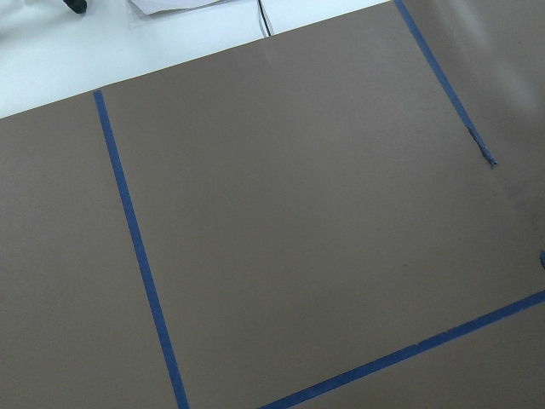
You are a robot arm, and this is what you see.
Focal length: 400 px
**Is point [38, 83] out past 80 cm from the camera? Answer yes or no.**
no

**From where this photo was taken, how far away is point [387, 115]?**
47.3 cm

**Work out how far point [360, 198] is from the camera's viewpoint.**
44.3 cm

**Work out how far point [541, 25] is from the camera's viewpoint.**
51.4 cm

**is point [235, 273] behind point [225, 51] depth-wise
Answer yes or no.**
no

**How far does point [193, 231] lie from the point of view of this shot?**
43.0 cm

